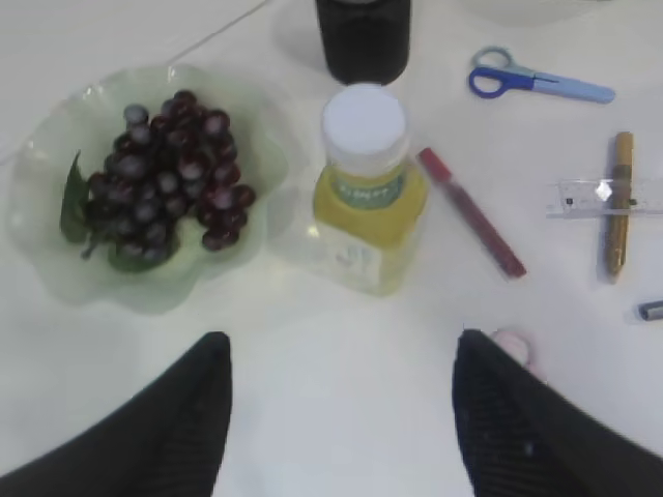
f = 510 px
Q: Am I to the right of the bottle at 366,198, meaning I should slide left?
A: nope
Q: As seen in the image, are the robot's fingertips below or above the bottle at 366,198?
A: below
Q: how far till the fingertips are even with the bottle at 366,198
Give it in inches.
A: 5.7
